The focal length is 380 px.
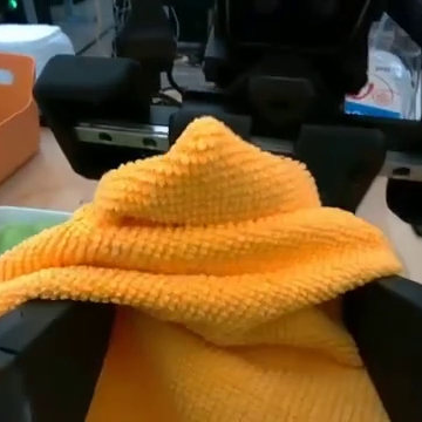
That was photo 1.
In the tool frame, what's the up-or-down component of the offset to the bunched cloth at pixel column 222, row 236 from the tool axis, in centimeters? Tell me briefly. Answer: 2.3 centimeters up.
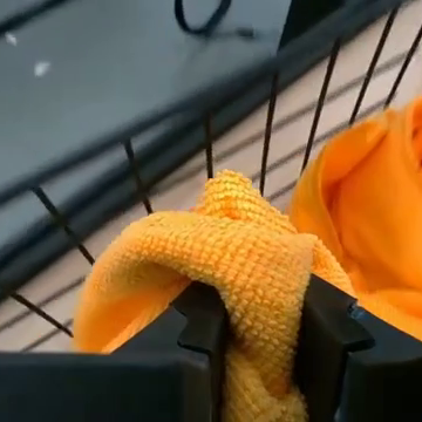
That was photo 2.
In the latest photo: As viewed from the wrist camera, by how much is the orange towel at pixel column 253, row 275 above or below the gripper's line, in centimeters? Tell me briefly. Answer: 1.8 centimeters up in the wrist view.
